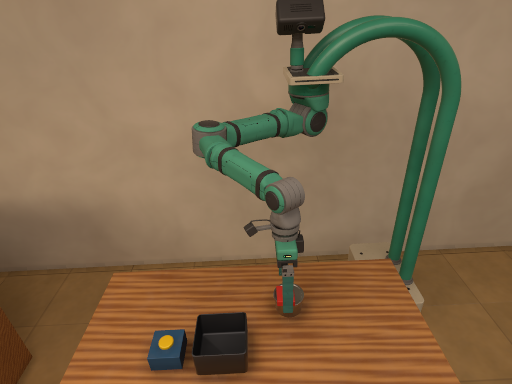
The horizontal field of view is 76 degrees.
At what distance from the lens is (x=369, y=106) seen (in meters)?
1.849

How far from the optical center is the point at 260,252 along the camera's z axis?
237.2 cm

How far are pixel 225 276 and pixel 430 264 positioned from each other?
179.0 cm

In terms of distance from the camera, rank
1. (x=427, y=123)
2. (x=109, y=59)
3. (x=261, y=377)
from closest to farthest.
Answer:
(x=261, y=377) < (x=427, y=123) < (x=109, y=59)

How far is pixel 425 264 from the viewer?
89.55 inches

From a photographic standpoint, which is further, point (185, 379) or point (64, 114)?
point (64, 114)

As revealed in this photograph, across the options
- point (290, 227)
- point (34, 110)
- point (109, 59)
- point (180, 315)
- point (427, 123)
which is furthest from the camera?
point (34, 110)

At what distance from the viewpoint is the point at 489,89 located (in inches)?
71.61

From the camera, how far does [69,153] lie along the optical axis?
1945 mm

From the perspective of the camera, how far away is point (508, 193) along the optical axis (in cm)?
217.1

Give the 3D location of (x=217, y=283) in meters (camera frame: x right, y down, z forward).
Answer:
(-0.126, 0.299, 1.060)

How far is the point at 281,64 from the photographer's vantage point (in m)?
1.723

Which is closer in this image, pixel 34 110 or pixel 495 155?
pixel 34 110

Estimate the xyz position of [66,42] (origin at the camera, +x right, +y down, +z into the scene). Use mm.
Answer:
(-958, -756, 1643)

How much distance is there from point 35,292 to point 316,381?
2.191 metres

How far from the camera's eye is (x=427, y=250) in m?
2.397

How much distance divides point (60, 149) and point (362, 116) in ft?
5.861

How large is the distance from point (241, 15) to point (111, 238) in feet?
5.448

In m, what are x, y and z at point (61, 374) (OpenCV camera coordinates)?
(-1.018, 0.955, 1.701)

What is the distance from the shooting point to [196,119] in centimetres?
186.1

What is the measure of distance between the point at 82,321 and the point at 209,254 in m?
0.883

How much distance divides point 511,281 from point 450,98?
164.9 cm

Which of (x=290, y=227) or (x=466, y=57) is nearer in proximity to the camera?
(x=290, y=227)
